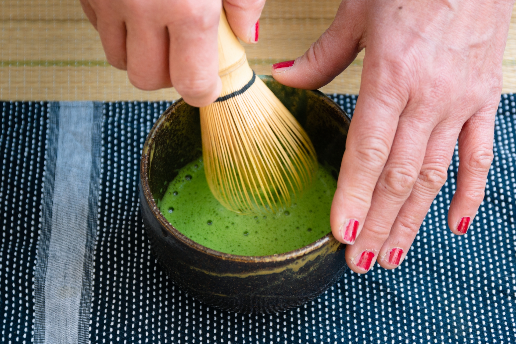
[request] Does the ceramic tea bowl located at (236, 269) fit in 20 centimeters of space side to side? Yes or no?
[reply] Yes.
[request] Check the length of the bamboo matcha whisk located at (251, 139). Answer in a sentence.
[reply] Tip to tip, the bamboo matcha whisk located at (251, 139) measures about 11.4 centimeters.
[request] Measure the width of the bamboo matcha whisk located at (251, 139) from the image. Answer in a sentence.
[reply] The width across the bamboo matcha whisk located at (251, 139) works out to 5.5 centimeters.
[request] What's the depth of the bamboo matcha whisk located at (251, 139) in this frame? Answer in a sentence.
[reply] Along the camera's viewing axis, the bamboo matcha whisk located at (251, 139) is 39.6 centimeters out.
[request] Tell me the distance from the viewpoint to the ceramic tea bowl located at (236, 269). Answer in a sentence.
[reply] The depth of the ceramic tea bowl located at (236, 269) is 34.9 centimeters.
